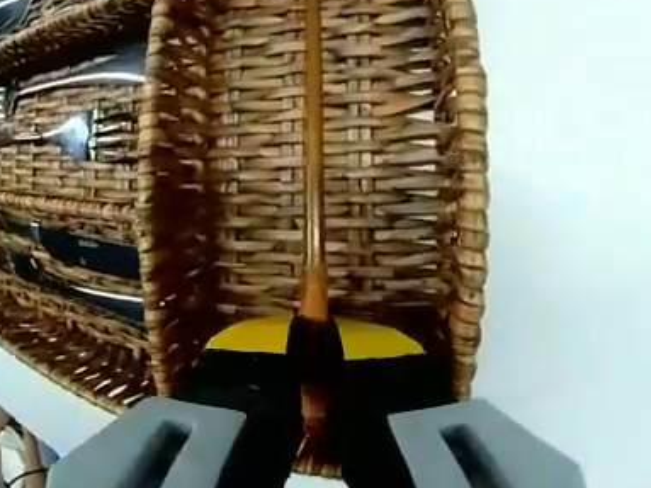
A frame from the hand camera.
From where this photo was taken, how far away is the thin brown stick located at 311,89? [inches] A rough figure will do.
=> about 5 inches
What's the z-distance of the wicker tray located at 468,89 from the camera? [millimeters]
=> about 74 millimeters
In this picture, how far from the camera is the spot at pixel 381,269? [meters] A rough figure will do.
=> about 0.13 meters
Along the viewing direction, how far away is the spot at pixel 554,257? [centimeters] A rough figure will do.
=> about 13 centimeters
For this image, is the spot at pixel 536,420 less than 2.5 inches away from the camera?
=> nope
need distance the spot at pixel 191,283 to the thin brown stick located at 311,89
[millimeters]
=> about 84 millimeters
